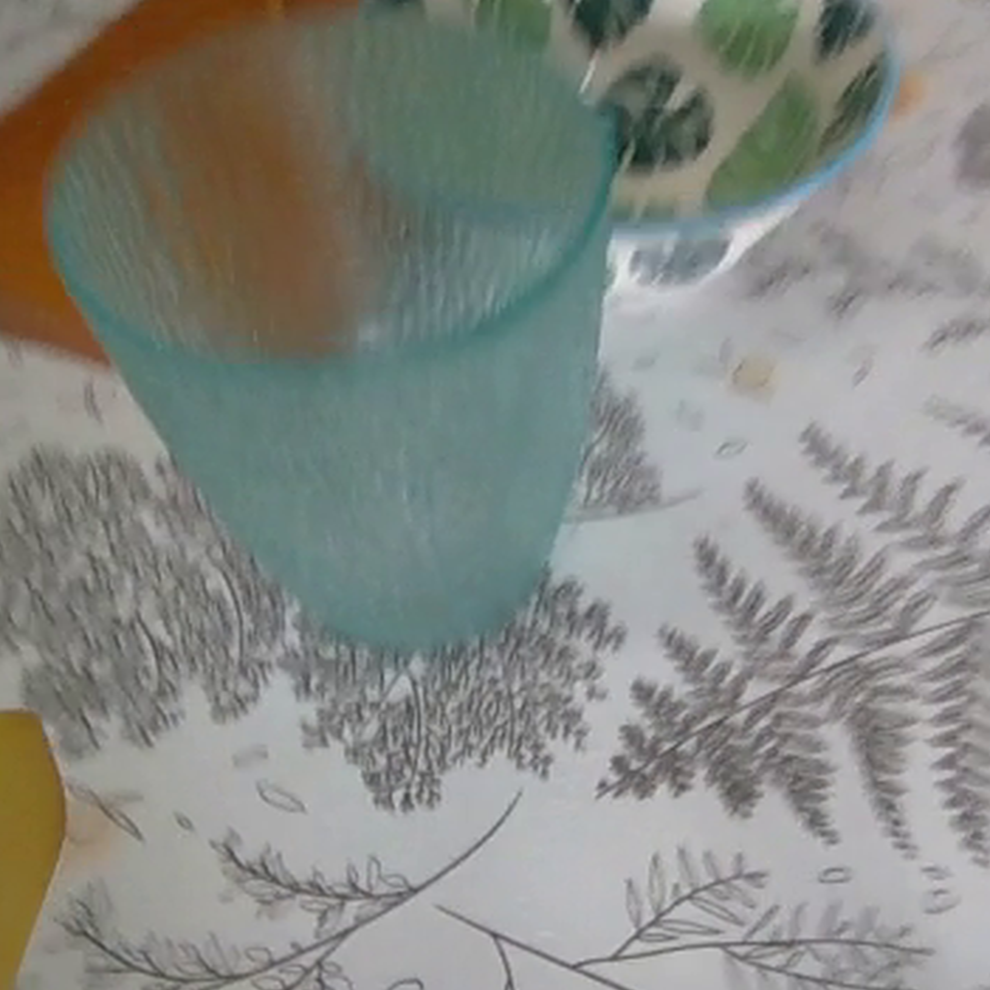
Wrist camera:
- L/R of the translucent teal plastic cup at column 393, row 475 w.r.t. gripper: Left
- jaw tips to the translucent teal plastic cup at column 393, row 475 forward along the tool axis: 5.9cm
